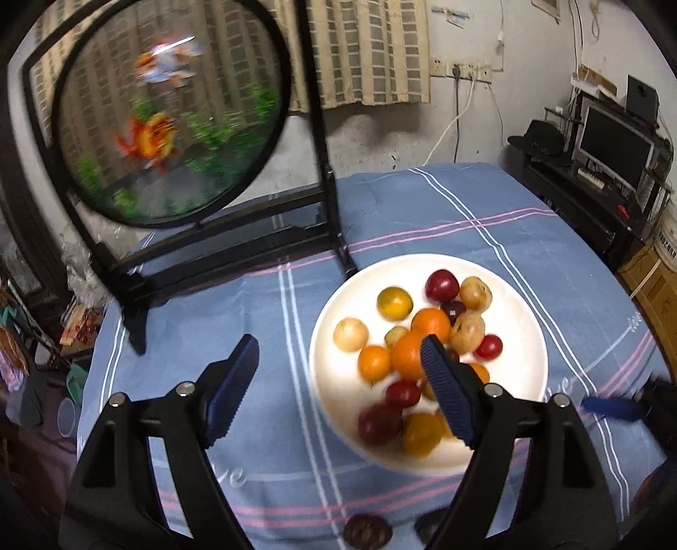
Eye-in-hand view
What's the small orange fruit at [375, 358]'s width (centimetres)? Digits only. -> 3.1
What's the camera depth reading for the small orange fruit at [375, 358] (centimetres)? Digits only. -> 23.1
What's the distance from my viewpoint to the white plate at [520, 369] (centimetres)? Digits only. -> 21.5
